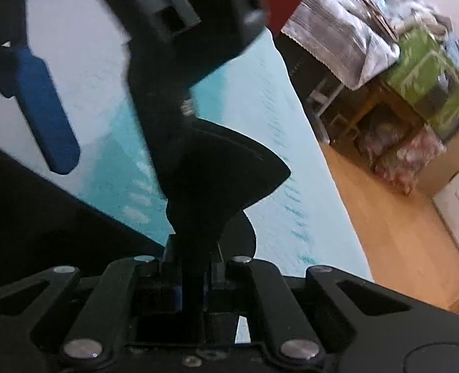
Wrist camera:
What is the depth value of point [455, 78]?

Roughly 1.423 m from the viewpoint.

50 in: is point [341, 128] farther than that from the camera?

yes

